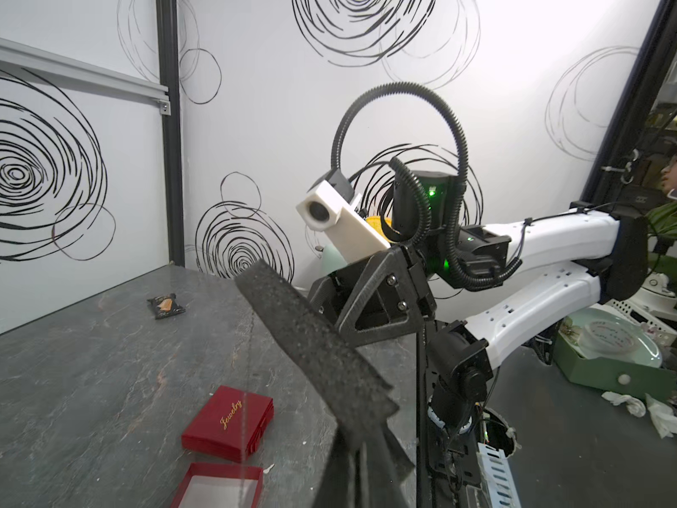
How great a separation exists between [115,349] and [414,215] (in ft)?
1.81

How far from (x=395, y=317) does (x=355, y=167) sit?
523 millimetres

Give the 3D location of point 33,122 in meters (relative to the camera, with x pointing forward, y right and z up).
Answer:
(0.530, -0.525, 0.212)

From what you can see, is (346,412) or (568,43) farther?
(568,43)

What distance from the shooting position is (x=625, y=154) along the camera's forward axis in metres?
0.52

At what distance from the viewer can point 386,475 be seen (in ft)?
0.21

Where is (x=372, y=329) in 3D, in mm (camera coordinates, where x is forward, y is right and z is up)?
(209, 26, -53)

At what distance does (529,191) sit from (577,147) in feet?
0.38

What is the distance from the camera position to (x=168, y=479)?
342 mm

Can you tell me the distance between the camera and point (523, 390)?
53.6 centimetres

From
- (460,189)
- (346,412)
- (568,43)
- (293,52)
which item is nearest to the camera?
(346,412)

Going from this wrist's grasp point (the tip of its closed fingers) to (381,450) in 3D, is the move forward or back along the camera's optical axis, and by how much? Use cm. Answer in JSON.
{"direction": "back", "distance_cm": 2.3}

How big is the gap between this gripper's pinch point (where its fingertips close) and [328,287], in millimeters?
178

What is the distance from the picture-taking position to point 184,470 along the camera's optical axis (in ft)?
1.16

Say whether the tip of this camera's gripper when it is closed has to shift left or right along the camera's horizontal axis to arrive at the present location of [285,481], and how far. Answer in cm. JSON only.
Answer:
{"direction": "left", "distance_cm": 7.0}

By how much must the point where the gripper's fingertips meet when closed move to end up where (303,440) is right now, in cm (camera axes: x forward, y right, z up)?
(30.7, -5.4, -19.4)

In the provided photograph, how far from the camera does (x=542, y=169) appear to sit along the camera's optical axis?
0.58 m

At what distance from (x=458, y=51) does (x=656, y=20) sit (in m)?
0.34

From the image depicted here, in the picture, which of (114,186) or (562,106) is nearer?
(562,106)

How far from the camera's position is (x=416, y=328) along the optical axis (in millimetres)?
224

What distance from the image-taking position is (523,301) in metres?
0.40

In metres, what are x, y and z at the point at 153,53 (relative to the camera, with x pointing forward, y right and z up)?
(0.699, -0.429, 0.438)

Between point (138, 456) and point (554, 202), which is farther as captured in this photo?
point (554, 202)

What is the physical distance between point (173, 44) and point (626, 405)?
4.062ft

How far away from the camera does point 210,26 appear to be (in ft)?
2.27

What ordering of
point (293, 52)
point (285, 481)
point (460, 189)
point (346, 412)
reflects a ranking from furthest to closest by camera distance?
point (293, 52)
point (285, 481)
point (460, 189)
point (346, 412)

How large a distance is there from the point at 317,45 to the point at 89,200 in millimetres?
580
